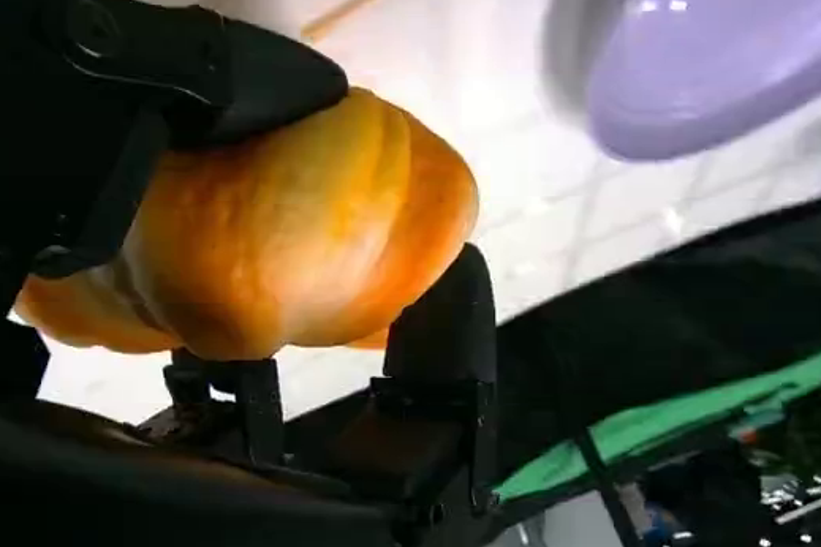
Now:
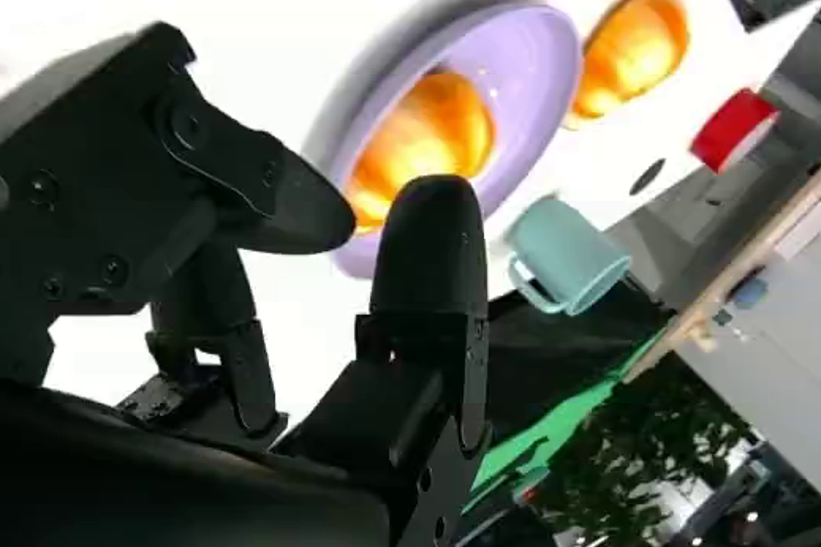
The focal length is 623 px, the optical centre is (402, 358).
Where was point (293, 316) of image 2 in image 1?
[517, 205]
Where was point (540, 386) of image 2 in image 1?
[805, 323]
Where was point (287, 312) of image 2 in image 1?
[510, 198]
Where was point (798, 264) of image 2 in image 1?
out of view
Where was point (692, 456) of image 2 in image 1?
out of view
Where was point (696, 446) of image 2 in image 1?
out of view
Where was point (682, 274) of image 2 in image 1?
out of view
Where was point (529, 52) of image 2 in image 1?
out of view
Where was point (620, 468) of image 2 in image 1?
out of view
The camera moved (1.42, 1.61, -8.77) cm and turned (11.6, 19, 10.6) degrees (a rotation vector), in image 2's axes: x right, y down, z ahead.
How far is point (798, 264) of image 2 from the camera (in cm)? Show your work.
Same point in image 1: out of view, so can't triangulate
Estimated depth ≈ 207.8 cm
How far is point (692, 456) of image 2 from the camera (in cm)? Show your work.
Same point in image 1: out of view, so can't triangulate
Estimated depth ≈ 402.3 cm
